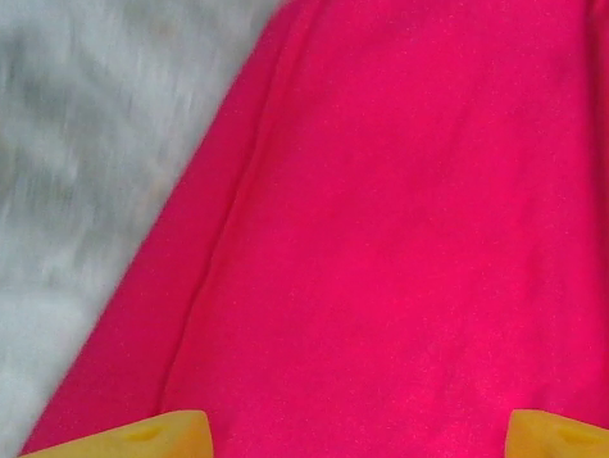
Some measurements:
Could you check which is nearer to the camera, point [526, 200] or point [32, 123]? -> point [32, 123]
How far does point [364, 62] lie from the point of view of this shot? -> 233 millimetres
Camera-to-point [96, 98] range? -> 205 millimetres
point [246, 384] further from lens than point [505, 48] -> no
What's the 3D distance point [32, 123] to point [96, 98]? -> 25 millimetres
